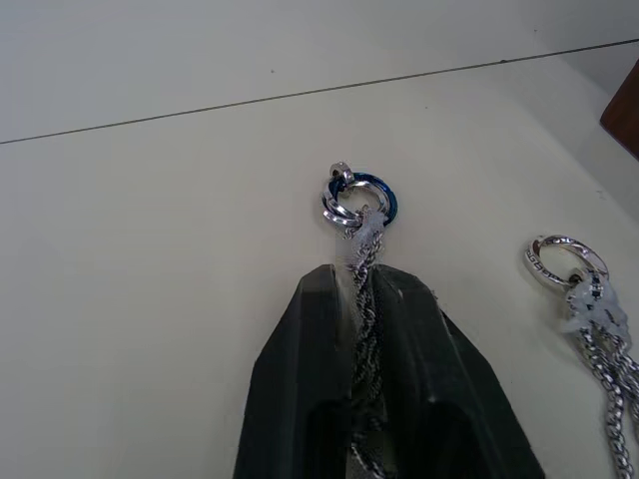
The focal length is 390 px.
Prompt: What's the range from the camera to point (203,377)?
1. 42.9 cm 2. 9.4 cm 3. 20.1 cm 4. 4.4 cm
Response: 2.

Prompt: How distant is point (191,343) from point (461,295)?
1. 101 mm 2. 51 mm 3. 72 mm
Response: 3.

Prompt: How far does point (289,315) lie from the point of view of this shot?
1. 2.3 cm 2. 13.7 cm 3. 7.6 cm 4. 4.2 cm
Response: 3.

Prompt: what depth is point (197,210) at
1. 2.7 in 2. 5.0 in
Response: 2.

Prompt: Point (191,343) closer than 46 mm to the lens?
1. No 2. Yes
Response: 1.

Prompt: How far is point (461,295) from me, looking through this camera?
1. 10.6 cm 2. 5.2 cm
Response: 1.

